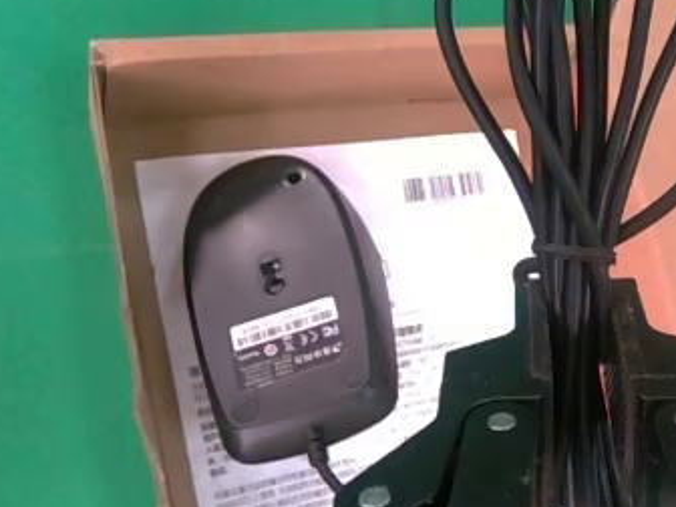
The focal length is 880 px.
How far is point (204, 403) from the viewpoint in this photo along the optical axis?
0.305 metres

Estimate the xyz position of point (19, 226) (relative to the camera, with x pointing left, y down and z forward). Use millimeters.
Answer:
(98, -8, 305)

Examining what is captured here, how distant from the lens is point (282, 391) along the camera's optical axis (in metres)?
0.288

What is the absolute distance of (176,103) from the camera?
31.0 cm

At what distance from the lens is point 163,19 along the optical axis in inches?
13.21

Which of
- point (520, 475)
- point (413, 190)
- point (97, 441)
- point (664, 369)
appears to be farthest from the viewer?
point (413, 190)

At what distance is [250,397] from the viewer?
288mm

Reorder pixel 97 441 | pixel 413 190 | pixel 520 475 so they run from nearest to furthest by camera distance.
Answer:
pixel 520 475, pixel 97 441, pixel 413 190

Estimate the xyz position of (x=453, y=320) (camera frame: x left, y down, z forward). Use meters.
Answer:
(-0.045, 0.026, 0.339)

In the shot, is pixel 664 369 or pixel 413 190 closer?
pixel 664 369

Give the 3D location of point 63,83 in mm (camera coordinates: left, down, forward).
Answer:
(88, -56, 321)

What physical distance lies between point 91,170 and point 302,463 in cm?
12.1

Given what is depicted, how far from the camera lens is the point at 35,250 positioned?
30.5 centimetres

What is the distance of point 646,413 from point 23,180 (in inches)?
9.67

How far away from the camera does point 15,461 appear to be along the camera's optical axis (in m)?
0.288

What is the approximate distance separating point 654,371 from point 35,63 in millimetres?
257

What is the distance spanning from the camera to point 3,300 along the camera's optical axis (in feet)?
0.979

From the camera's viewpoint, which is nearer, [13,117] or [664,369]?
[664,369]

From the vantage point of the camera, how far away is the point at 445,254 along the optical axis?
0.345 meters

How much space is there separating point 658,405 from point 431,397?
219 mm

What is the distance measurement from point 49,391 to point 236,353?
5.8cm

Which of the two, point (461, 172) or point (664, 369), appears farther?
point (461, 172)

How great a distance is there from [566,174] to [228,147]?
205 mm
